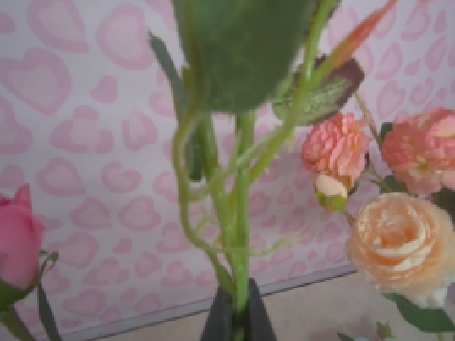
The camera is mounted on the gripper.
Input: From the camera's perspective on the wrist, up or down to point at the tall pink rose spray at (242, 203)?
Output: Go up to aim at the tall pink rose spray at (242, 203).
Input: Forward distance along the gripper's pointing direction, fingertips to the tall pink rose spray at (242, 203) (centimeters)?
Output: Around 0.6 cm to go.
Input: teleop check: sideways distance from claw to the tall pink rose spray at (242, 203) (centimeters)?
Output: It's 0.3 cm right.
